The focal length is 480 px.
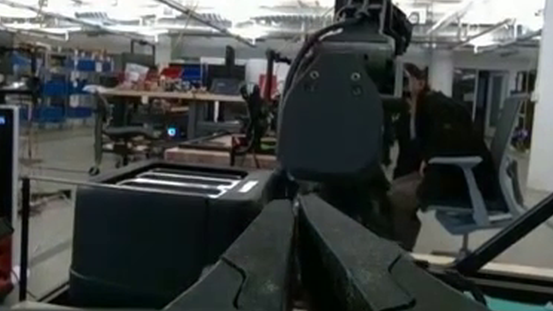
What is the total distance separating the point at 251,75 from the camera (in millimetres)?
4924

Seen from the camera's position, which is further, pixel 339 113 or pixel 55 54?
pixel 55 54

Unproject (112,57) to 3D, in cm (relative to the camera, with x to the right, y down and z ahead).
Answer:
(-180.7, -107.6, 515.0)

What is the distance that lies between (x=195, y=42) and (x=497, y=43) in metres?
3.188

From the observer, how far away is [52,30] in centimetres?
507.1

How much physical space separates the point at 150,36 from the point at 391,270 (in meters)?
5.568

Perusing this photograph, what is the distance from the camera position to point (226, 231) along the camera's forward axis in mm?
511

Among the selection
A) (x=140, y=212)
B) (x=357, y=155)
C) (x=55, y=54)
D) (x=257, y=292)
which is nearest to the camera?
(x=257, y=292)

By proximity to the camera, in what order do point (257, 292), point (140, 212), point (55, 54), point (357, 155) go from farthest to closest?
1. point (55, 54)
2. point (140, 212)
3. point (357, 155)
4. point (257, 292)

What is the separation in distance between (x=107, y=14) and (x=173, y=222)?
522.6 cm

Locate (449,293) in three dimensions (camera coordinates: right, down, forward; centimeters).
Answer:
(2.3, 1.8, 6.5)

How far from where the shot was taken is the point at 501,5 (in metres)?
4.925

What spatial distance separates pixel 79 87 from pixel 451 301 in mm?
5354

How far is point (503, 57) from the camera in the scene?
506.2 cm

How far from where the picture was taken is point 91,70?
5027 mm

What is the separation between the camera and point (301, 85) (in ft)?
0.910

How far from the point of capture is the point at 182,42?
5.255m

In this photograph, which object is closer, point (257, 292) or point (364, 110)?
point (257, 292)

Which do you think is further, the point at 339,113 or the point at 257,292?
the point at 339,113

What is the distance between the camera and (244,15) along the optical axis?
5149 millimetres

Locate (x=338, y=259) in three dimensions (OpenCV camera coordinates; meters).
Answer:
(0.010, 0.016, 0.078)

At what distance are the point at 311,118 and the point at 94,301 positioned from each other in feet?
1.290

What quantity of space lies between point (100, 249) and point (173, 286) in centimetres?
9.2
